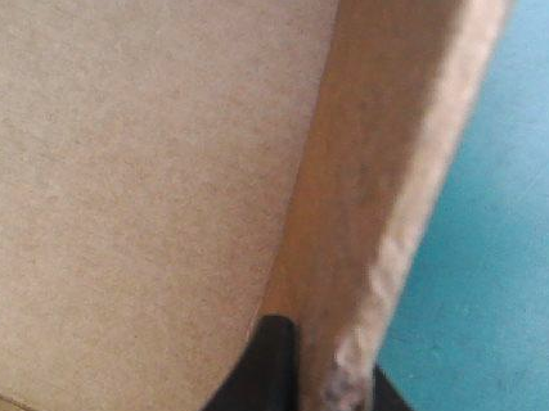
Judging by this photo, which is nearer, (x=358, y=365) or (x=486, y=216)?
(x=358, y=365)

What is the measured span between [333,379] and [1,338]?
0.468 feet

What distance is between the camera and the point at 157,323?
0.189 m

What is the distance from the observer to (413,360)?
0.598 ft

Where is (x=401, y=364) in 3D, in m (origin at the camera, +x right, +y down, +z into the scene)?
(0.037, 0.046, 0.183)

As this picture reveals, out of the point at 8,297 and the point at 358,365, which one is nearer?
the point at 358,365

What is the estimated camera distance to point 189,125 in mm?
176

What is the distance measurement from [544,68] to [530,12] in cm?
1.5

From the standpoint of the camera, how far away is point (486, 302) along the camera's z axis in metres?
0.174

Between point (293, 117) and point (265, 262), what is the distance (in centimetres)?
4.1

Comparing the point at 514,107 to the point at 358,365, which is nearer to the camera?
the point at 358,365

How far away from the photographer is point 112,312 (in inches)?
7.53

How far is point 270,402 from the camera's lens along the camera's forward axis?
0.285 feet

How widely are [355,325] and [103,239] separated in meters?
0.113

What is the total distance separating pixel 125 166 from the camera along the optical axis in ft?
0.597

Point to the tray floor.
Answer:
(95, 136)

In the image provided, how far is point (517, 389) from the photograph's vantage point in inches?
6.97

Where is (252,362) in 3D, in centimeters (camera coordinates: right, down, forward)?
(-0.3, 2.4, 9.8)
